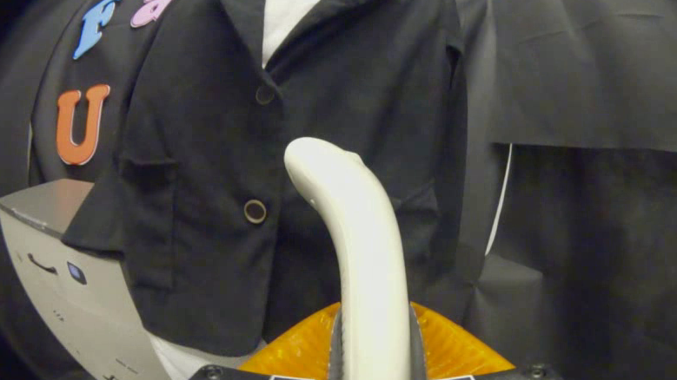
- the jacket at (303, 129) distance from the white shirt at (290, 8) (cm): 19.7
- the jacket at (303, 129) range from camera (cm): 26.9
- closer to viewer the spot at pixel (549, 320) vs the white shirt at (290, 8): white shirt at (290, 8)
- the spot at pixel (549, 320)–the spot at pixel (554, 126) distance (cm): 58.9
